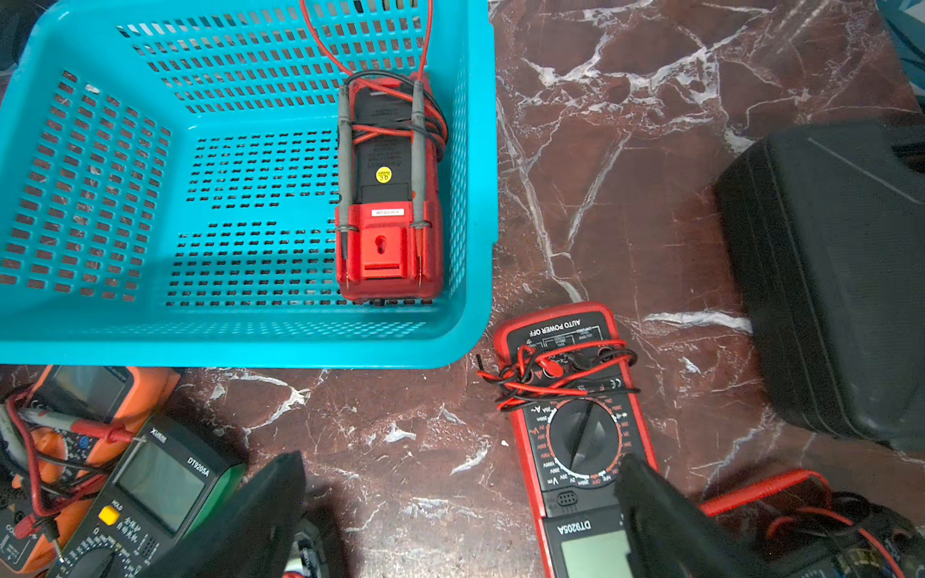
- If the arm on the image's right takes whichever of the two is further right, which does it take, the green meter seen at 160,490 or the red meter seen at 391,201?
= the red meter
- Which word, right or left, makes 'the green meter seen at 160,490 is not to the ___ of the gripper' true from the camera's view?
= right
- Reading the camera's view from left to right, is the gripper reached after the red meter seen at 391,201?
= yes
